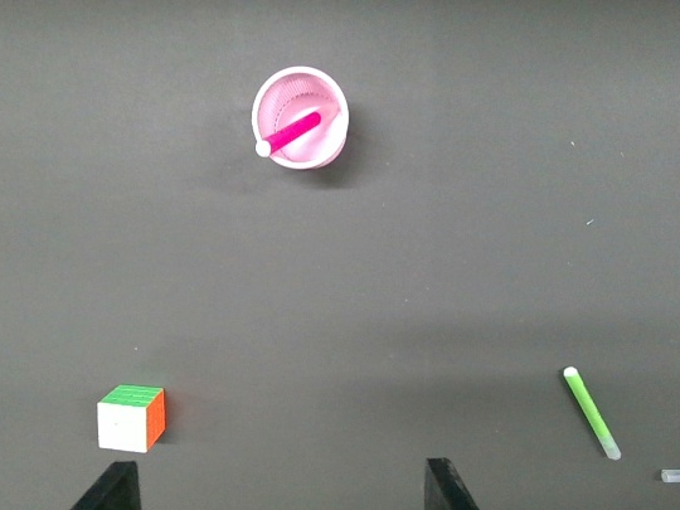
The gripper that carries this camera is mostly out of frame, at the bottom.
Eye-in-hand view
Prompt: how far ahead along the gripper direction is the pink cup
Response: 35.1 centimetres or so.

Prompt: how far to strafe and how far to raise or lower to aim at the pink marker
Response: 2.5 centimetres left and 18.8 centimetres up, roughly.

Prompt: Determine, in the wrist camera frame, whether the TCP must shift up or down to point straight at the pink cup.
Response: That's a move up.

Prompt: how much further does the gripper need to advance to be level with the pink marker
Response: 29.6 centimetres from the fingertips.

